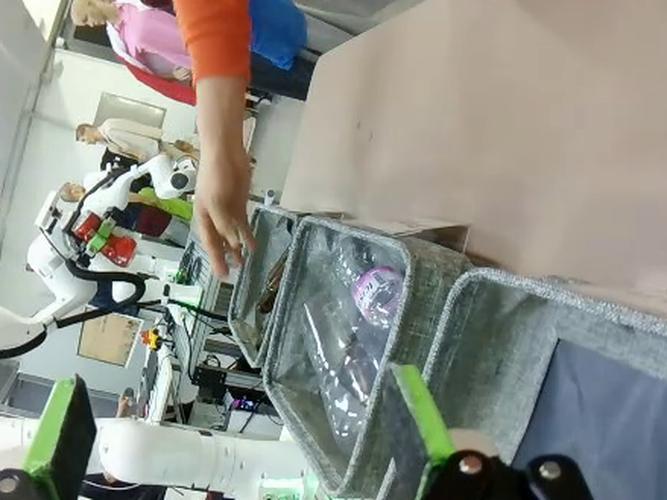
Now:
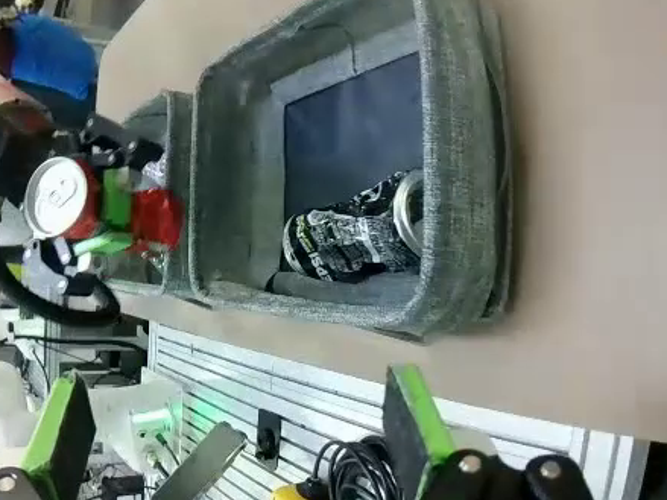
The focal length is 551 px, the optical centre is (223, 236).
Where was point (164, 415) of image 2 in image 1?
[296, 485]
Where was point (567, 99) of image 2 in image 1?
out of view
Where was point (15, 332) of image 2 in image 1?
[170, 296]
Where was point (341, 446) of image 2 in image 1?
out of view
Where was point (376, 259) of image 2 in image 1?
out of view
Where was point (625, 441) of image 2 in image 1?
out of view
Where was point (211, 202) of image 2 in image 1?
hidden
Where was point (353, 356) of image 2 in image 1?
out of view
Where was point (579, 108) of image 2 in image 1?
out of view
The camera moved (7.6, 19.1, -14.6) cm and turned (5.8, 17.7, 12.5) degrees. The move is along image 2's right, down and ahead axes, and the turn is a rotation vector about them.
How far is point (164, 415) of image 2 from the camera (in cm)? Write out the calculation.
Same point in image 1: (296, 485)
Lens distortion: too large to triangulate
Estimated depth ≈ 105.7 cm
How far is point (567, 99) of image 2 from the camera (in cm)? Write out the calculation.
Same point in image 1: out of view, so can't triangulate
Estimated depth ≈ 27.4 cm
